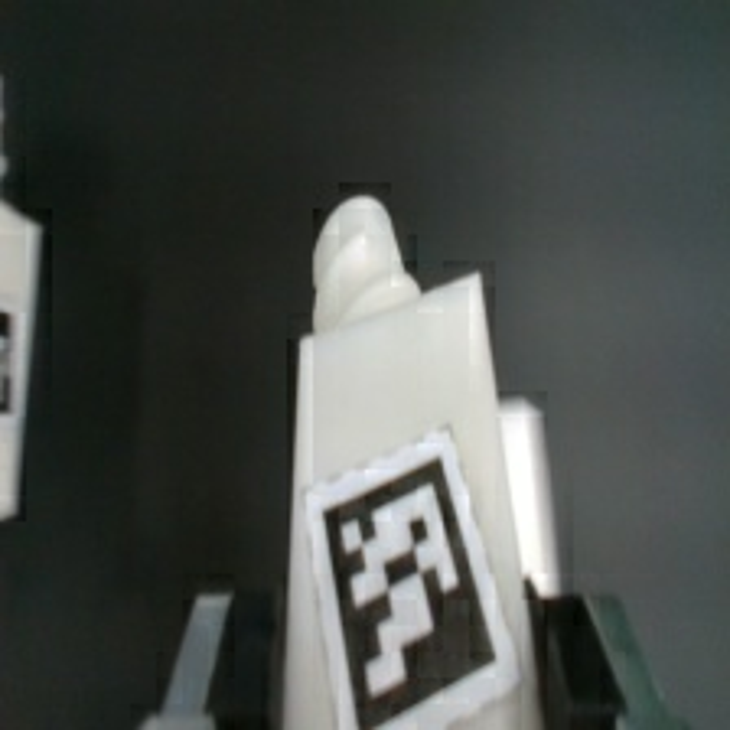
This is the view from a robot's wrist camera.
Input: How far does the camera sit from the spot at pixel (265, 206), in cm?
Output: 20.8 centimetres.
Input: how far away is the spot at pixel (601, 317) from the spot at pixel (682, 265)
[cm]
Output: 4.1 centimetres.
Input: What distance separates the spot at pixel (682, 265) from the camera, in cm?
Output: 22.2 centimetres.
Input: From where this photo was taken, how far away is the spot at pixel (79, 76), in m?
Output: 0.210 metres.
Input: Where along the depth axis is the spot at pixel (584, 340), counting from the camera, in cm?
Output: 21.1 centimetres.
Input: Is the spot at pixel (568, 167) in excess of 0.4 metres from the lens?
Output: No.
